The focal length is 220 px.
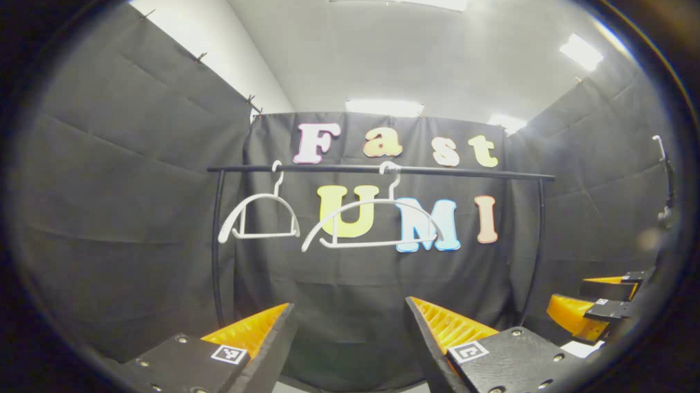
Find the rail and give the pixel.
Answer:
(381,169)

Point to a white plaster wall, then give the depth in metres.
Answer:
[226,58], 1.437 metres

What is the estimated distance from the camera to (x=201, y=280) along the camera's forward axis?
0.920 metres

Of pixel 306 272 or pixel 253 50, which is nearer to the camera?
pixel 306 272

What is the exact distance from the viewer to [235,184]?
4.221ft

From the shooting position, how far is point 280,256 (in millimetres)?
1121

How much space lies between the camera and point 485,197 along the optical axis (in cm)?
113.2

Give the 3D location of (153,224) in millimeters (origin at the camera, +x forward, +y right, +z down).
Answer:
(694, -882, 151)

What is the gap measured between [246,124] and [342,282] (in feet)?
4.655

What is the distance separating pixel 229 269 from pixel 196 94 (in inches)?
47.08

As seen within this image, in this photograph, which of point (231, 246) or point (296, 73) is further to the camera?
point (296, 73)

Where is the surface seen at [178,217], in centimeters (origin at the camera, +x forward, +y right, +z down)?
(85.5, -85.1, 12.2)

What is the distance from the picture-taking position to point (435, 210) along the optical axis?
118.1cm

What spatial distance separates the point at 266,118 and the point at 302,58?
152.1cm

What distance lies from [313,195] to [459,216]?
85.4 cm

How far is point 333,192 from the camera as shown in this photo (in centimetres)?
129.2

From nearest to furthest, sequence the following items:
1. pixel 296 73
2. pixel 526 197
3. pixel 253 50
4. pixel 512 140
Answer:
1. pixel 526 197
2. pixel 512 140
3. pixel 253 50
4. pixel 296 73

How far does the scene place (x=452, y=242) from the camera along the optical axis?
43.02 inches

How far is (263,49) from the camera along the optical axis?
2.070 metres
